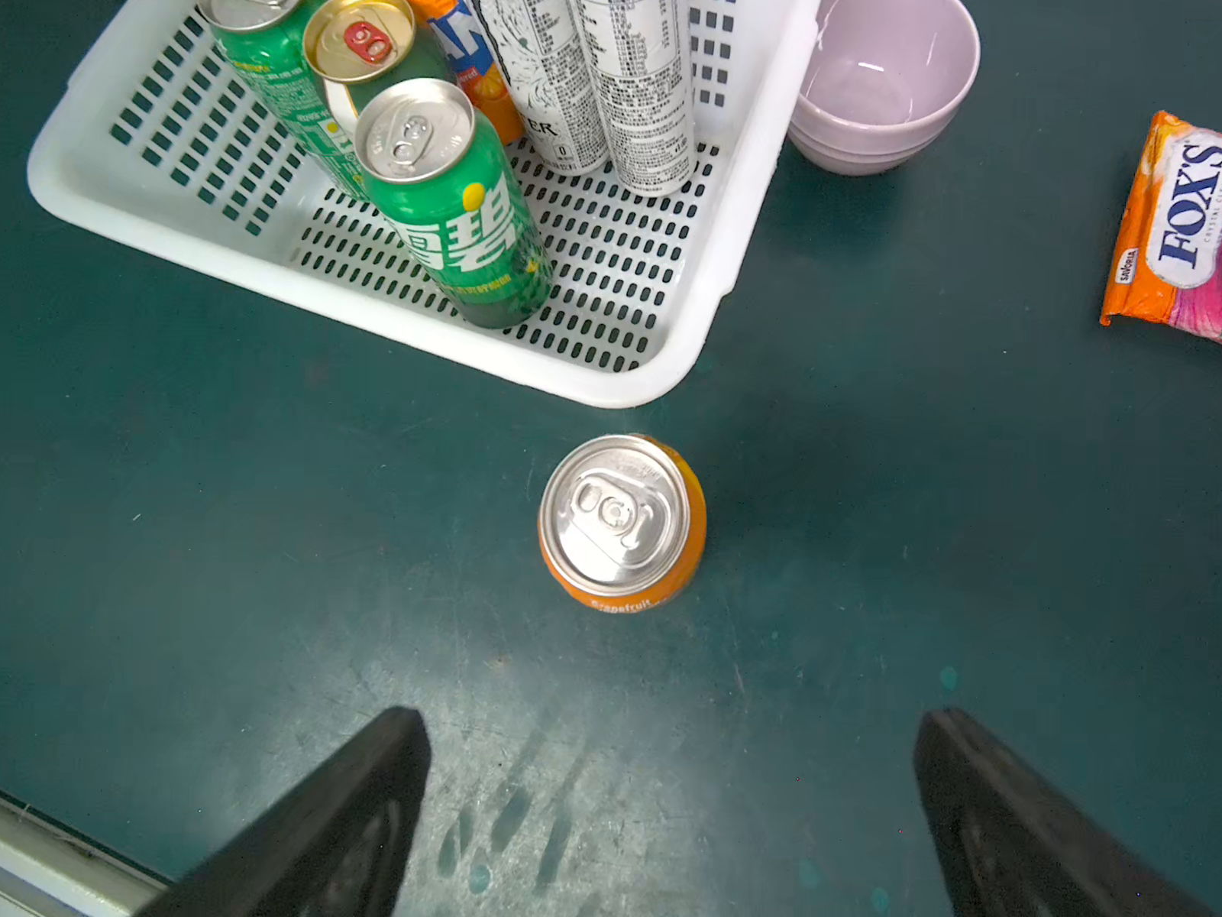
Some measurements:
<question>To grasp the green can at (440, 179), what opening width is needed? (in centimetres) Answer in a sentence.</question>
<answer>I'd say 6.1 cm.</answer>
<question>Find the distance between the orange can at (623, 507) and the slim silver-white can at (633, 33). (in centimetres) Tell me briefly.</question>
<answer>Best guess: 20.9 cm.</answer>
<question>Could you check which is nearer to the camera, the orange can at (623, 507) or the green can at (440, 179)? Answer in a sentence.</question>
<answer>I'd say the orange can.</answer>
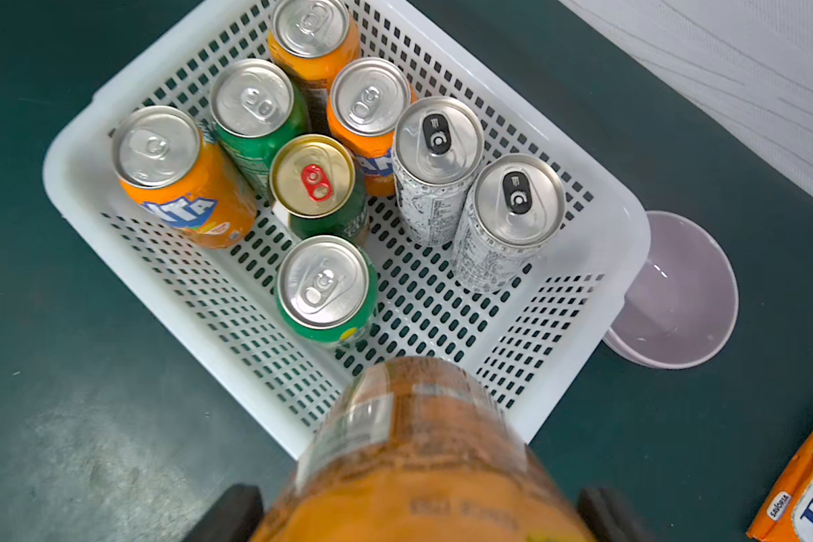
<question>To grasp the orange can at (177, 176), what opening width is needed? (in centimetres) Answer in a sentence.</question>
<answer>I'd say 6.0 cm.</answer>
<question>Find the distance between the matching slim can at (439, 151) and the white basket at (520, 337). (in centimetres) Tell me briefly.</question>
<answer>Best guess: 16.5 cm.</answer>
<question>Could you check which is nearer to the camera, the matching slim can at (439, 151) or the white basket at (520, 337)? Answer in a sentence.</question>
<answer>I'd say the matching slim can.</answer>
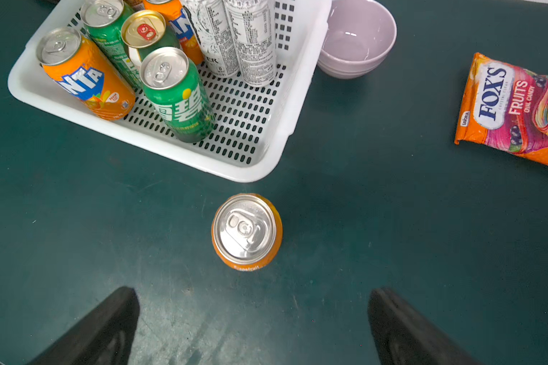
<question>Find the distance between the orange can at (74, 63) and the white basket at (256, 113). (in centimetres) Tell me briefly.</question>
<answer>Best guess: 24.1 cm.</answer>
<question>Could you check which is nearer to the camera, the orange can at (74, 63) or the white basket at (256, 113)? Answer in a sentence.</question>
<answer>I'd say the orange can.</answer>
